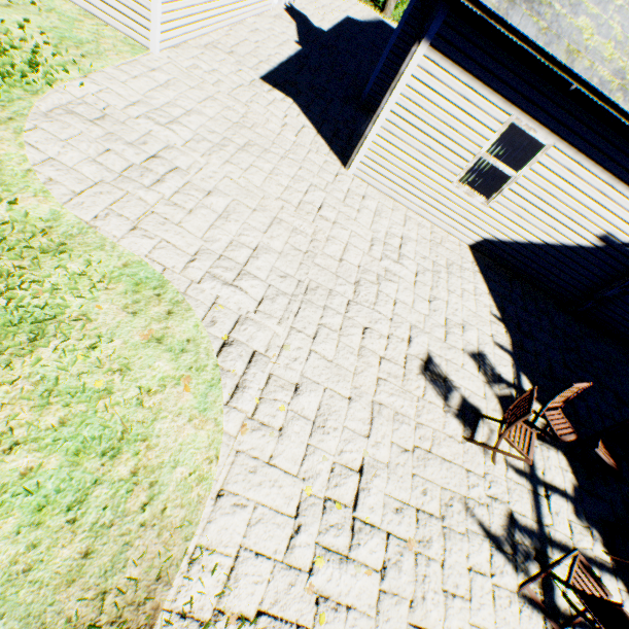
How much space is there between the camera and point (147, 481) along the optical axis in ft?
10.1

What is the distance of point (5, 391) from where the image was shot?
2983 millimetres

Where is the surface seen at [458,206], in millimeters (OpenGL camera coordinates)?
(3325, 2495, -7703)

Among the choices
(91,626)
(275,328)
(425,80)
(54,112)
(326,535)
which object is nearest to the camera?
(91,626)

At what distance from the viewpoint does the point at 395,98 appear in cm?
650

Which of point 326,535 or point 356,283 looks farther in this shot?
point 356,283

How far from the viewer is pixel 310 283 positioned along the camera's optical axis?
536 centimetres

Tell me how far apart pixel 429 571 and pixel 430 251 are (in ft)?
19.2

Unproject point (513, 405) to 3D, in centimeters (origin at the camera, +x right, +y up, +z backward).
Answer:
(287, -131, -480)

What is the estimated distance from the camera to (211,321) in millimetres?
4238

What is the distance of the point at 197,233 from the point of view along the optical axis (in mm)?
4921

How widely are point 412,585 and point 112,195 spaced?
6.18 metres

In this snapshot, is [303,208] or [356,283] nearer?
[356,283]

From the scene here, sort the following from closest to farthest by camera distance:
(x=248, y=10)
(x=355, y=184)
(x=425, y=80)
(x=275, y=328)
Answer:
1. (x=275, y=328)
2. (x=425, y=80)
3. (x=355, y=184)
4. (x=248, y=10)

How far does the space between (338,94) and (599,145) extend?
697 centimetres

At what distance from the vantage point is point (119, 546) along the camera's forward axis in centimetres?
276

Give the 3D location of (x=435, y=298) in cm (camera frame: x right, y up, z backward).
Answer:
(241, 32, -660)

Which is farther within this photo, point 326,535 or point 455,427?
point 455,427

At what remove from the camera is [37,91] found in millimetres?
5108

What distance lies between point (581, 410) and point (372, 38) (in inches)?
677

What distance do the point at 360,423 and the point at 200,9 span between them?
9835 mm

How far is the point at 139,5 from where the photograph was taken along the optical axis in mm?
6512

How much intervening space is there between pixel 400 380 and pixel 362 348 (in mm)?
757
